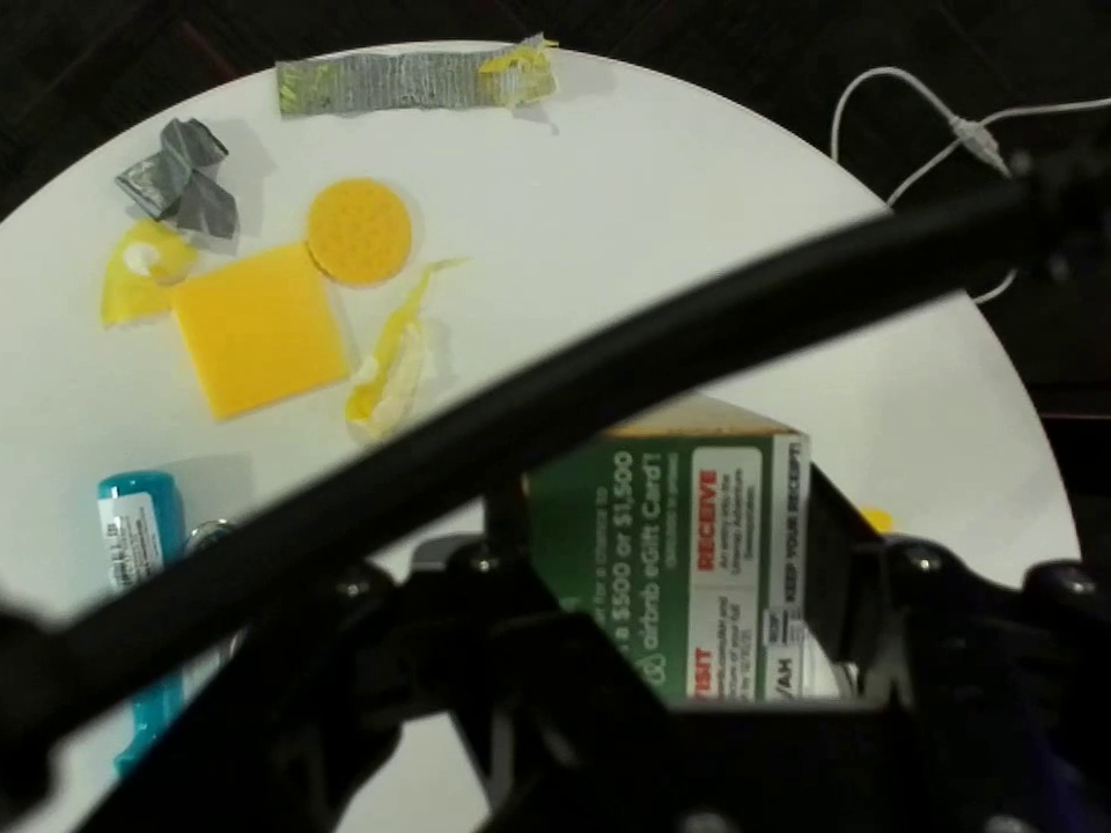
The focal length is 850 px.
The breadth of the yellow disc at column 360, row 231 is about 47 millimetres.
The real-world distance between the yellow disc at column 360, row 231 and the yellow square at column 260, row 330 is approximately 63 millimetres.
